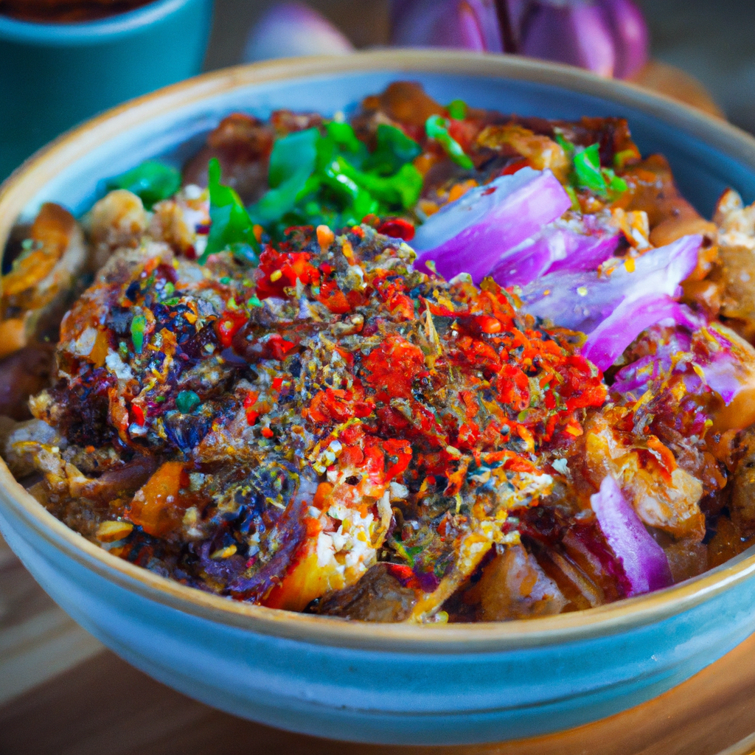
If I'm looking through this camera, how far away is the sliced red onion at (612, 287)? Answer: 21.1 cm
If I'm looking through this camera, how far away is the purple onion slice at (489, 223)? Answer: 21.7 cm
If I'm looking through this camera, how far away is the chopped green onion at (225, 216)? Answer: 23.2 cm
